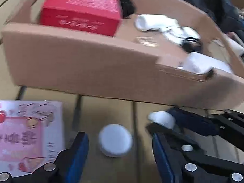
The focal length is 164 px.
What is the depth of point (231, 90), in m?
0.150
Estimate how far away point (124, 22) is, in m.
0.257
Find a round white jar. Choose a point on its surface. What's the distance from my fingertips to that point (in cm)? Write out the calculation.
Where the fingertips would meet: at (119, 136), depth ≈ 13.1 cm
Round white jar: at (115, 140), depth ≈ 13.4 cm
Forward = object depth - fingertip depth = 13.4 - 13.1 = 0.3 cm
Right of the fingertips ≈ -0.4 cm
Down from the fingertips ≈ 0.4 cm
Total distance = √(forward² + right² + down²) = √(0.3² + (-0.4)² + 0.4²) = 0.6 cm
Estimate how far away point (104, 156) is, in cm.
13.1
